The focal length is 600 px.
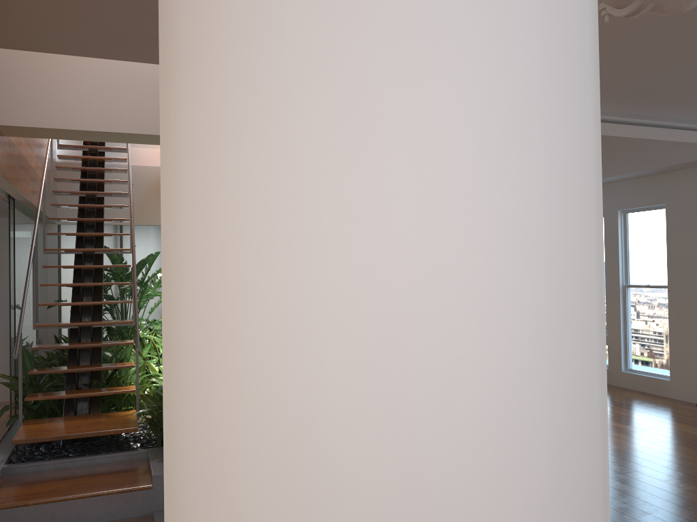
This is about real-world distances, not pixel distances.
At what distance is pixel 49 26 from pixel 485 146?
2952 mm

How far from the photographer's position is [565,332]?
1.15 feet

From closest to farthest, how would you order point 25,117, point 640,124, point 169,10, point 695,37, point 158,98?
1. point 169,10
2. point 695,37
3. point 25,117
4. point 158,98
5. point 640,124

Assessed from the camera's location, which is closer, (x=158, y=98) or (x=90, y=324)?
(x=158, y=98)

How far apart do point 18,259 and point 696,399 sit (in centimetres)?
732

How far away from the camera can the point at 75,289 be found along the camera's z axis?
560 cm

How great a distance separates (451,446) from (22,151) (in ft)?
18.3

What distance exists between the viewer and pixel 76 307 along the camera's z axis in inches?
214

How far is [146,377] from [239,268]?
18.7 ft

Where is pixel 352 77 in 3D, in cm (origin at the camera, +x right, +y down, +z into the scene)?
(0, -10, 32)

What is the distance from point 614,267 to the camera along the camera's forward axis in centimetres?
804

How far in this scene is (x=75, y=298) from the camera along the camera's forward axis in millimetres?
5517

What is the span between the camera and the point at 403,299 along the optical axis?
1.04ft

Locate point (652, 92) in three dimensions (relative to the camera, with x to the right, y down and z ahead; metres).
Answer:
(1.97, -1.09, 3.90)

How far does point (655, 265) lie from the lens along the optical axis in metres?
7.56

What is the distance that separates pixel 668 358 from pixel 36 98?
7.21 m

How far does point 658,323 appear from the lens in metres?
7.48

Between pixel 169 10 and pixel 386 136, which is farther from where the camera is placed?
pixel 169 10

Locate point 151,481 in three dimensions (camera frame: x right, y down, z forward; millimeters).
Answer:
(-1209, 1355, 3704)

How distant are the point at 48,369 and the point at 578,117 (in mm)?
5113

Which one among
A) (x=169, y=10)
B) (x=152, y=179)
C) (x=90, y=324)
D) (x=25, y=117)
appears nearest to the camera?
(x=169, y=10)

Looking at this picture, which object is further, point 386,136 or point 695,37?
point 695,37

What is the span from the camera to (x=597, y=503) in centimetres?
37
